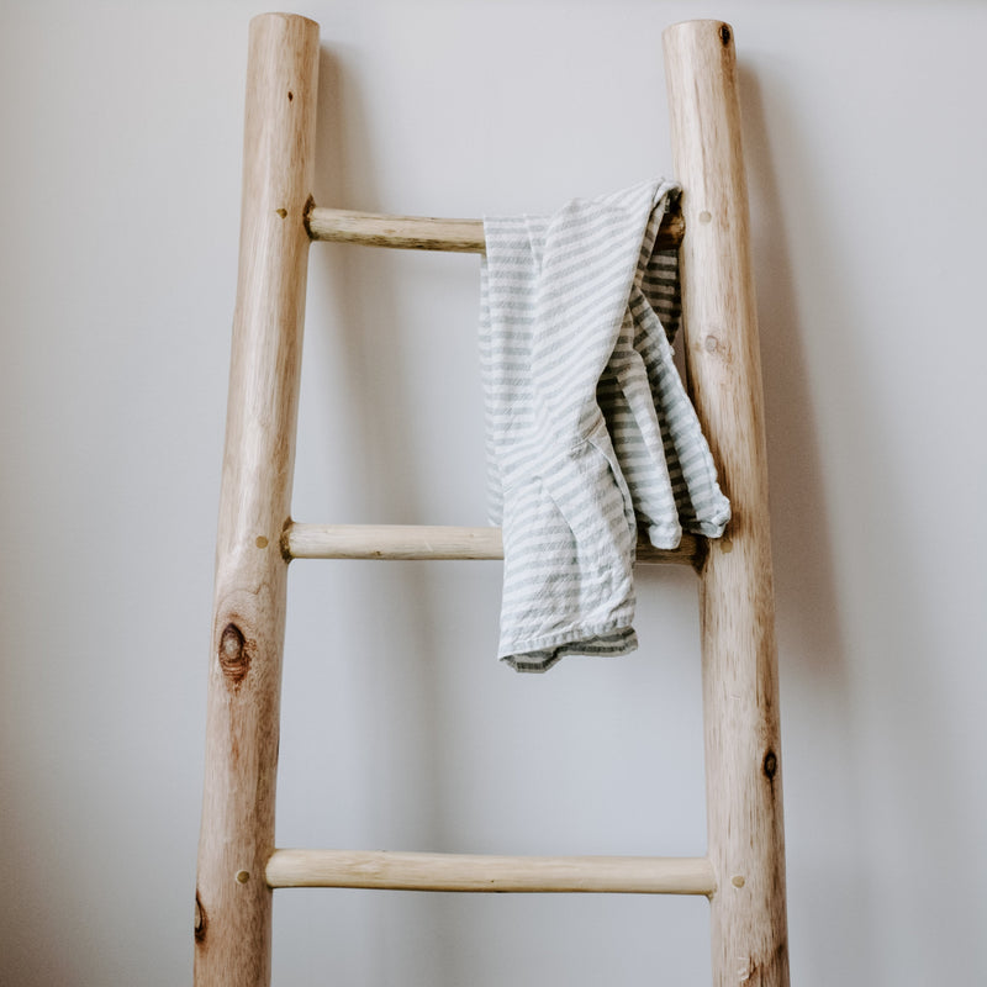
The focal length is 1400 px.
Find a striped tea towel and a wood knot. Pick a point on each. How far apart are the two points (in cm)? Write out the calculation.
Striped tea towel: at (587, 421), depth ≈ 115.6 cm
Wood knot: at (233, 654), depth ≈ 119.9 cm
Gap across the image ≈ 36.0 cm
Depth gap = 119.9 - 115.6 = 4.3 cm
Total distance = √(gap across the image² + depth gap²) = √(36.0² + 4.3²) = 36.3 cm
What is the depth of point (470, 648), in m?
1.341
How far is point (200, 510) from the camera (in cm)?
133.7
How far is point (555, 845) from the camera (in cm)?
134.3
